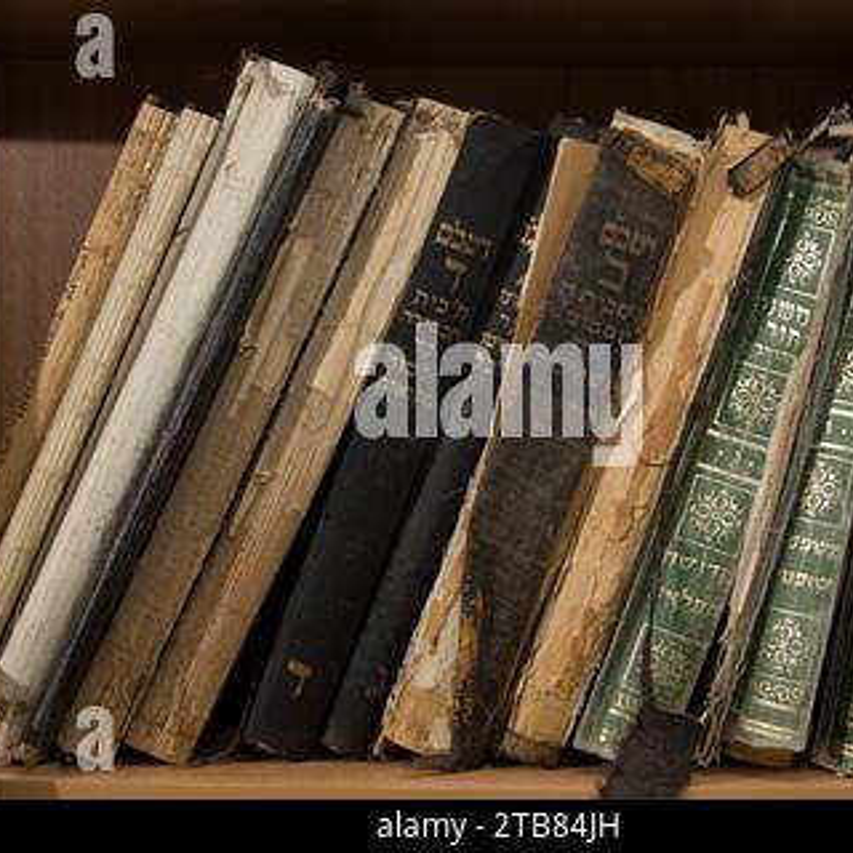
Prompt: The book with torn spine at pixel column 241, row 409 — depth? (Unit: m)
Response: Approximately 0.887 m.

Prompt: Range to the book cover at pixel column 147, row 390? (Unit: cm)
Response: Roughly 88.0 cm.

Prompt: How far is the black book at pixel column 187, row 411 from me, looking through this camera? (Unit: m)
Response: Depth: 0.873 m.

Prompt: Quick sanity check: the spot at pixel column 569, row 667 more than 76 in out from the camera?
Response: no

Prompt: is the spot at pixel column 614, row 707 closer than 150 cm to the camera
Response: yes

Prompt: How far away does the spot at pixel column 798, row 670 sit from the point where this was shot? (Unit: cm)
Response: The spot at pixel column 798, row 670 sits about 87.4 cm away.

